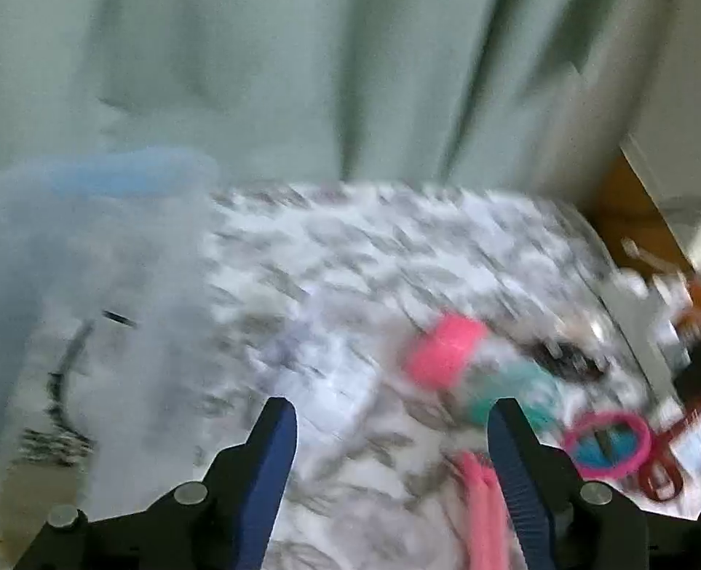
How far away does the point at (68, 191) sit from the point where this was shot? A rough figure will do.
I'd estimate 28 cm.

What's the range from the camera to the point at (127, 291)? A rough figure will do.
Approximately 40 cm.

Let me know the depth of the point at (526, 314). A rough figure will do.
Approximately 40 cm.

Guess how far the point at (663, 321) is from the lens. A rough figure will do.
Around 34 cm.

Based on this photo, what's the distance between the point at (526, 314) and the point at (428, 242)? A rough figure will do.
It's about 13 cm.

